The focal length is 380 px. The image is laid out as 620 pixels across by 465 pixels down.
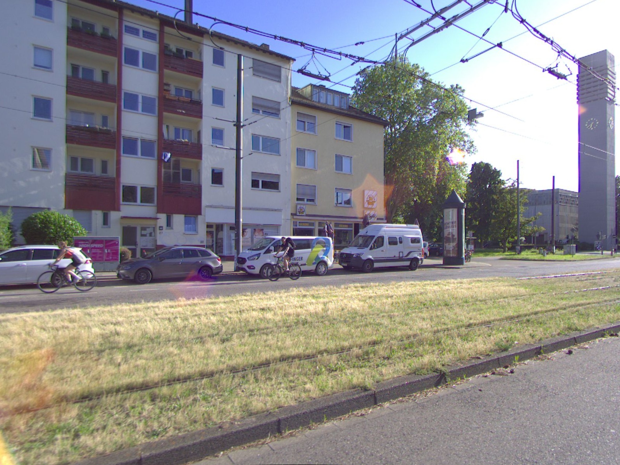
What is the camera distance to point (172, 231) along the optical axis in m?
25.2

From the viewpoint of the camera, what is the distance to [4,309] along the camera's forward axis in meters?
8.12

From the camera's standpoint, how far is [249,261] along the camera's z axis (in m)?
18.2

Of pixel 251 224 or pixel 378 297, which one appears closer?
pixel 378 297

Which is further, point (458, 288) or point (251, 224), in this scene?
point (251, 224)

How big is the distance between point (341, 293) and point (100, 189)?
765 inches

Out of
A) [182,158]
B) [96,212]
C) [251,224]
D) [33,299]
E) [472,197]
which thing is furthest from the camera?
[472,197]

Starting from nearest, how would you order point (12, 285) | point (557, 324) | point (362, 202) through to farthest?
point (557, 324), point (12, 285), point (362, 202)

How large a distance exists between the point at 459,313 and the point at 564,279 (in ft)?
29.9

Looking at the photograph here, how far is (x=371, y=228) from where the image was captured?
23.0 m

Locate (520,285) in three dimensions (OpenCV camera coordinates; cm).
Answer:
(619, 149, 1139)

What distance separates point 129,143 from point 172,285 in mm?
19411

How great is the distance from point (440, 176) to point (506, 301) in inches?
1439

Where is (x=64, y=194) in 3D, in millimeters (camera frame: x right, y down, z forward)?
(-14234, -2094, 21787)

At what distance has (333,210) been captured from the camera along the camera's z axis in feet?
110

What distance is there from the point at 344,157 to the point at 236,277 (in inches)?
802

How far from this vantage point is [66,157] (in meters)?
23.1

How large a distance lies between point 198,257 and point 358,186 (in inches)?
830

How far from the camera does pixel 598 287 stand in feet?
37.0

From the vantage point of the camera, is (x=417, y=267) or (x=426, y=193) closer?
(x=417, y=267)

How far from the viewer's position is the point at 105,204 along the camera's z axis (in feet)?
75.3

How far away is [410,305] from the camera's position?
780 cm

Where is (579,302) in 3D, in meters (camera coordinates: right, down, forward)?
(5.94, 1.48, 8.55)
